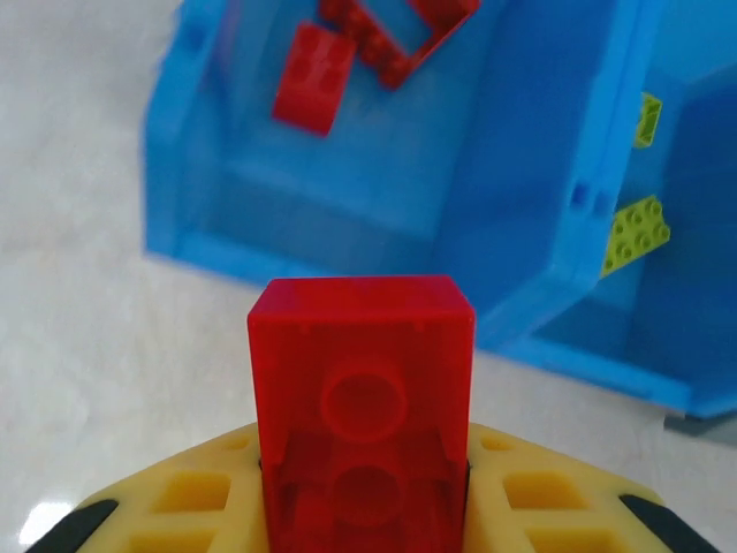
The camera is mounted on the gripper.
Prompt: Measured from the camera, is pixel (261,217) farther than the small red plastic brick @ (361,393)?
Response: Yes.

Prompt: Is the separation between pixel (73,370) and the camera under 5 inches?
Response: No.

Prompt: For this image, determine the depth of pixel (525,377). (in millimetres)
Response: ~287 millimetres.

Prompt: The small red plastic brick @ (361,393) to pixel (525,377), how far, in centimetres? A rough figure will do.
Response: ~25 centimetres.

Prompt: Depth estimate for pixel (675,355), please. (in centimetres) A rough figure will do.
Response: ~27 centimetres.

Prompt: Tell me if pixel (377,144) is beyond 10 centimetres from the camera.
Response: Yes.

